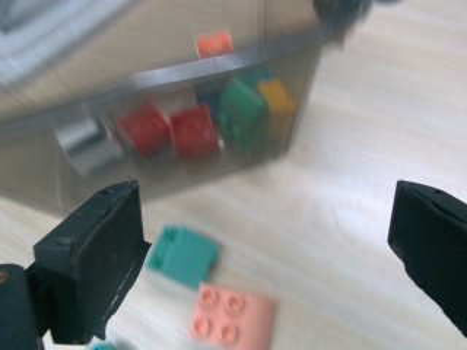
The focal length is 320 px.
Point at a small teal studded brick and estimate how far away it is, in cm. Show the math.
Pixel: (183, 255)
Endpoints: (171, 279), (194, 233)
Span in pixels = sqrt((194 - 171)^2 + (279 - 233)^2) = 51 px
Actual span: about 3.1 cm
Distance = focal length * actual span / span in pixels = 320 * 3.1 / 51 = 19.5 cm
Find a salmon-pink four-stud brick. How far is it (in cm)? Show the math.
Pixel: (231, 321)
Endpoints: (193, 311), (272, 328)
Span in pixels = sqrt((272 - 193)^2 + (328 - 311)^2) = 81 px
Actual span: about 4.8 cm
Distance = focal length * actual span / span in pixels = 320 * 4.8 / 81 = 19.0 cm
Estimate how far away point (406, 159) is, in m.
0.240
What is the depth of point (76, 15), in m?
0.344
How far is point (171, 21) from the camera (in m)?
0.336
